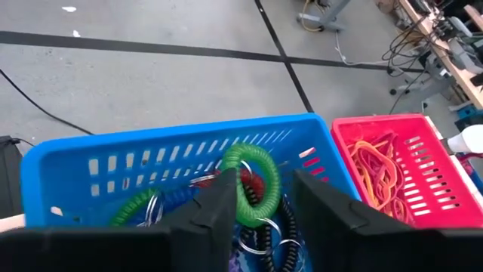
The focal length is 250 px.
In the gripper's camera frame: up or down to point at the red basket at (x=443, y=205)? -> down
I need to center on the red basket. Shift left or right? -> right
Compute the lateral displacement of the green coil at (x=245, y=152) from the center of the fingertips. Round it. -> left: 1 cm
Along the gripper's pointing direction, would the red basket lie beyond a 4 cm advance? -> yes
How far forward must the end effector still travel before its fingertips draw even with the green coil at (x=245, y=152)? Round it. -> about 4 cm
